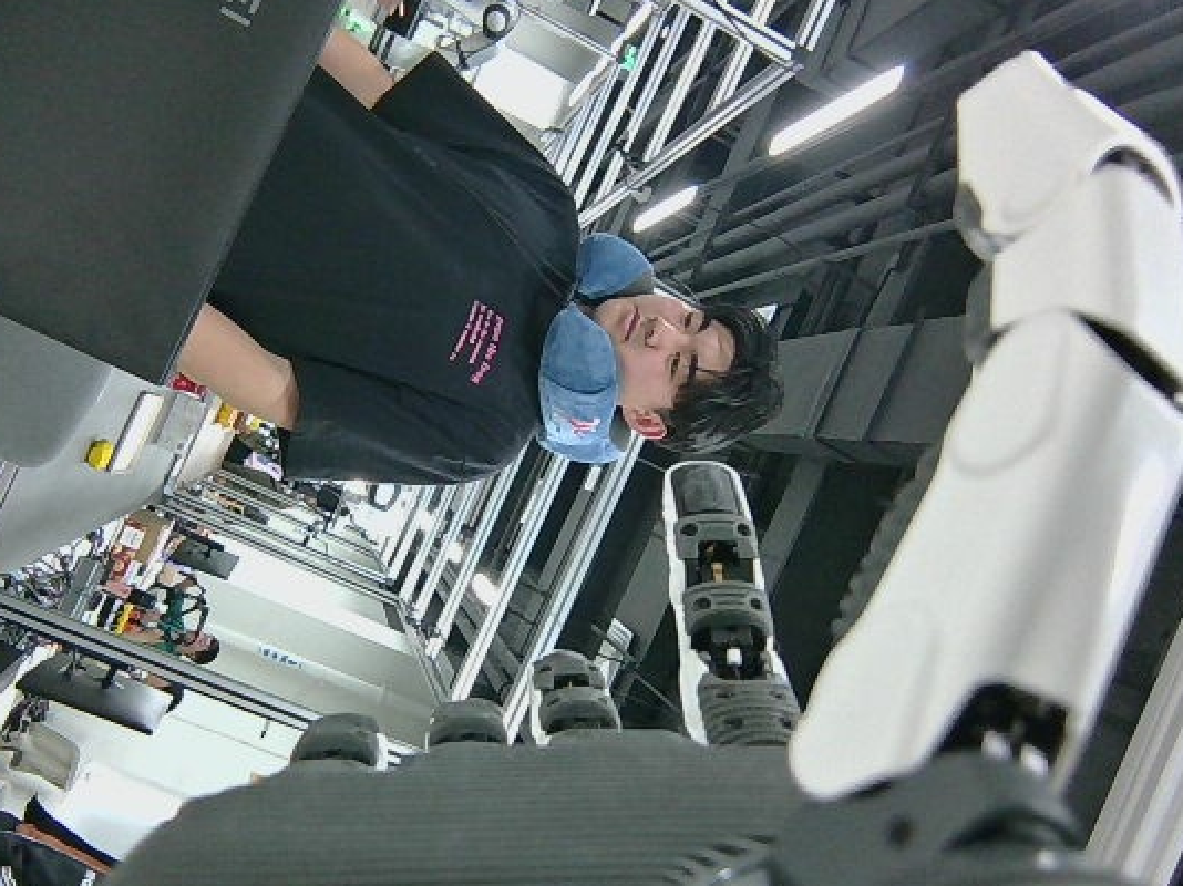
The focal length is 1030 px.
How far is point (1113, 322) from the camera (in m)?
0.08
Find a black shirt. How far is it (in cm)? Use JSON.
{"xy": [399, 260], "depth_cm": 110.4}
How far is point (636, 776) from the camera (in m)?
0.09
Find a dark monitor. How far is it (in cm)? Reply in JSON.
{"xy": [40, 127], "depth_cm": 59.2}
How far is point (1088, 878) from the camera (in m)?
0.06
